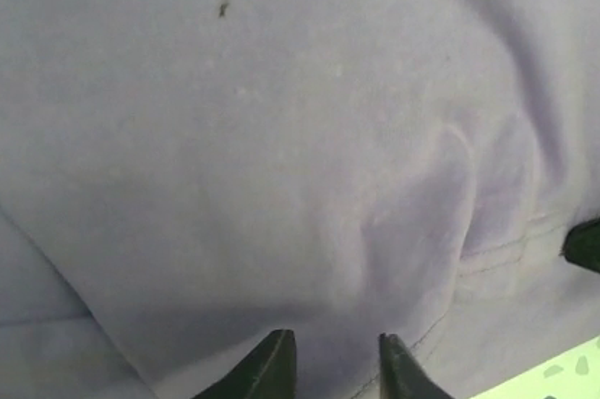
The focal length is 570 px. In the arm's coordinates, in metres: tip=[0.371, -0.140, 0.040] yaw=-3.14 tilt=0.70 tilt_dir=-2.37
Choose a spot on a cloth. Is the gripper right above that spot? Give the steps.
Cloth: at (198, 125)
Spot straight below the gripper: (293, 303)
Offset right in the picture ≈ -0.022 m
Offset up in the picture ≈ 0.054 m
Picture right, in the arm's axes = (cos(yaw), sin(yaw)) = (cos(-3.14), sin(-3.14)) = (-1.000, -0.002)
Picture up, in the arm's axes = (-sin(yaw), cos(yaw)) = (0.002, -1.000)
Move = offset right × picture right + offset up × picture up = -0.022 × (-1.000, -0.002) + 0.054 × (0.002, -1.000) = (0.022, -0.054) m
Target = tip + move = (0.371, -0.140) + (0.022, -0.054) = (0.393, -0.194) m
Distance to move = √(0.022² + (-0.054)²) = 0.058 m
Lined up (within 0.02 m)? 0.058 ≥ 0.02, so no
